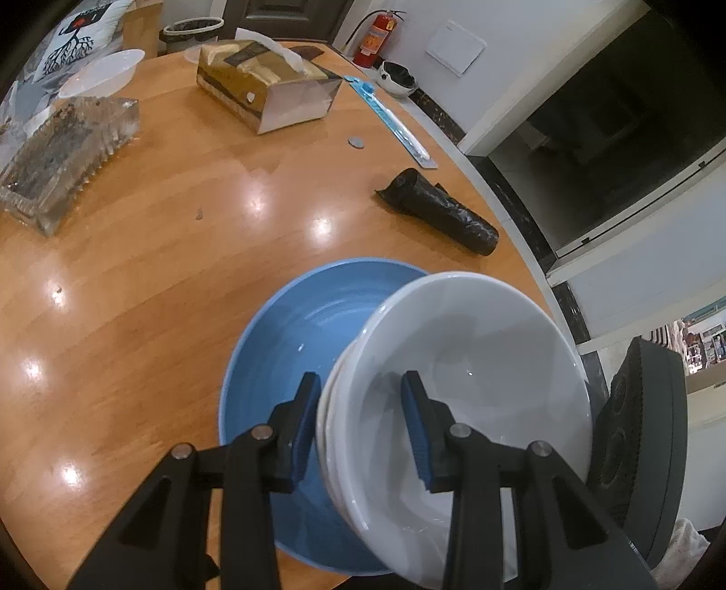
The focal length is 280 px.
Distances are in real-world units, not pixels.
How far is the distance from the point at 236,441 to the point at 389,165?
0.307m

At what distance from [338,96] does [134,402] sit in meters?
0.418

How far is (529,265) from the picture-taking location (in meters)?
1.256

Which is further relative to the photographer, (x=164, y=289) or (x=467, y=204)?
(x=467, y=204)

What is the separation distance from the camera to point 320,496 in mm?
135

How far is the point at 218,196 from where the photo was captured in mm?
194

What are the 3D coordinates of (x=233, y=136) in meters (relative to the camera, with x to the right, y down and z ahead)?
(-0.129, -0.171, 0.219)

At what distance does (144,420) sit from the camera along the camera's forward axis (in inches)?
4.87

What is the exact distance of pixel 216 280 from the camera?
174 millimetres

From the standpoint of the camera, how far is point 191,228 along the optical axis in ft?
0.579

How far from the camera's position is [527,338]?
138 mm

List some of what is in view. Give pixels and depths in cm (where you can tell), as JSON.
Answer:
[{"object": "white dish", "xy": [100, 73]}, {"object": "rolled black bag", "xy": [440, 215], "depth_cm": 25.4}, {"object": "gold tissue box", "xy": [263, 86], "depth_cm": 17.8}, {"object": "blue plate", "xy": [290, 344], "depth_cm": 15.6}, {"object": "coin", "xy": [356, 141], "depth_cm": 28.2}, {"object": "red fire extinguisher", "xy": [376, 33]}]

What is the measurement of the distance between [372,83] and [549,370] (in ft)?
1.617

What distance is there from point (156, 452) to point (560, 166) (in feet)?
11.441

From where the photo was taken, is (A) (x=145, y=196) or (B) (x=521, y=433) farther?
(A) (x=145, y=196)

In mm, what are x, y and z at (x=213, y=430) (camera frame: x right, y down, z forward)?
(-92, 77, 142)

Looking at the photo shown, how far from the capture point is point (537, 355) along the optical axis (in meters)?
0.137

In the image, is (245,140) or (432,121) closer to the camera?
(245,140)
